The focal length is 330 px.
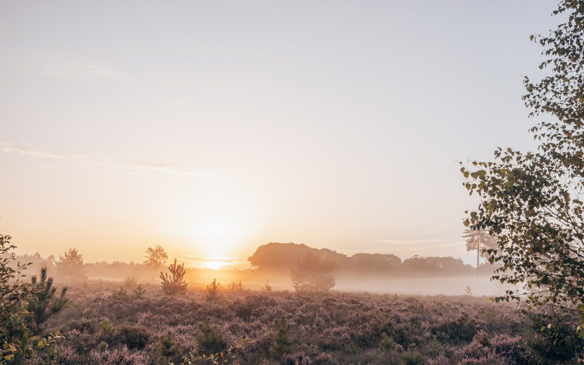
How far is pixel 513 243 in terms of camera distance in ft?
24.6

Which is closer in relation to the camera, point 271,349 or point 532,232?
point 532,232

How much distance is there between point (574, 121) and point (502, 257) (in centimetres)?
421

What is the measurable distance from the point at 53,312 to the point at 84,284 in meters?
24.6

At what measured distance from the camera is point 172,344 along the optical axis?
10758 millimetres

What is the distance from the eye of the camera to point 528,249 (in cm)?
717

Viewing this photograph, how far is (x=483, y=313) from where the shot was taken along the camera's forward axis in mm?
19484

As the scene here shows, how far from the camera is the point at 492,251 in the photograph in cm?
771

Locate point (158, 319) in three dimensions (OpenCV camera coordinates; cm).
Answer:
(-682, 700, 1689)

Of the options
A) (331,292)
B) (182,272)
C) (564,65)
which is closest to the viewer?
(564,65)

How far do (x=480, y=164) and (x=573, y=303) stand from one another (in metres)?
3.37

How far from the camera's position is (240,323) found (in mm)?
16547

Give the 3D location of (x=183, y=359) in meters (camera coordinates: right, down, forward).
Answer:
(-3.70, 6.00, 11.25)

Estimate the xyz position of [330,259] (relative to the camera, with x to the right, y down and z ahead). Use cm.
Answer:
(544, 1103, 4731)

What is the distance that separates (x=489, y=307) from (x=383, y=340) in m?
13.0

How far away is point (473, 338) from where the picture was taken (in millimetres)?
13969

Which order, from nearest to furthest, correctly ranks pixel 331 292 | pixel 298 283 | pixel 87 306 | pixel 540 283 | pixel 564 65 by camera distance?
pixel 540 283, pixel 564 65, pixel 87 306, pixel 331 292, pixel 298 283

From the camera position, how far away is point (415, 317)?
58.9 ft

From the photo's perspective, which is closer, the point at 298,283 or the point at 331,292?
the point at 331,292

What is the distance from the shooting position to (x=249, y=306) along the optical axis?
65.9ft

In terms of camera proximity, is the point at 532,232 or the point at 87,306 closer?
the point at 532,232

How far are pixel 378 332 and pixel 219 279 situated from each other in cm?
5240

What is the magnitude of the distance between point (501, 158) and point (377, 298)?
21470mm
